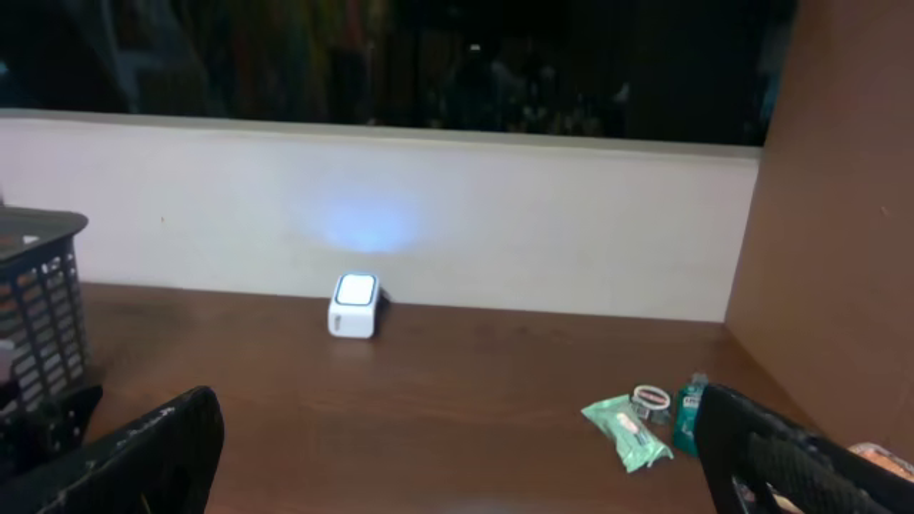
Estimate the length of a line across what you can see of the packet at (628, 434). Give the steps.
True size ≈ 11.3 cm
Endpoints: (603, 401), (651, 464)
Size in the image = √((651 - 603)² + (464 - 401)²) = 79 px
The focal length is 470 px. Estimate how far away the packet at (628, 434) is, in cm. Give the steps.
Distance from the camera = focal length · true size / size in the image = 470 · 11.3 / 79 = 67.2 cm
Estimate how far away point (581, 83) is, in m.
0.89
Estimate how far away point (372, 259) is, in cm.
99.9
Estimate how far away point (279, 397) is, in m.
0.75
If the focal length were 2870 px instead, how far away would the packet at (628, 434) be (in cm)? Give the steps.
Distance from the camera = focal length · true size / size in the image = 2870 · 11.3 / 79 = 410.5 cm
